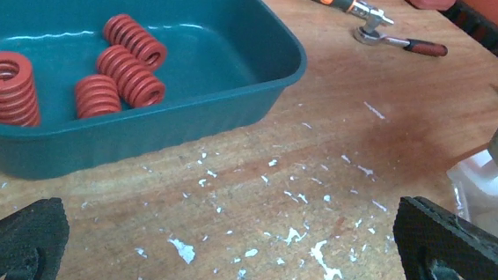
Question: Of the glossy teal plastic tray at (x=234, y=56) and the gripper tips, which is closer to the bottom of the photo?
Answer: the gripper tips

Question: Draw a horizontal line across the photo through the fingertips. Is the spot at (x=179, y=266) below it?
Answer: yes

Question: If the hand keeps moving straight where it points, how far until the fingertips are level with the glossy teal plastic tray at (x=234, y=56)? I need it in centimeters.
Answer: 25.6

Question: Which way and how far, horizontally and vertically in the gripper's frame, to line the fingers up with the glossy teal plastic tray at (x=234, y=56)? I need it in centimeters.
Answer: 0.3 right, 4.4 down

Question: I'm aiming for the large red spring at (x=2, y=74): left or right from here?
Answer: left

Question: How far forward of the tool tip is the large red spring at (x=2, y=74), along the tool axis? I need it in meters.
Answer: 0.116

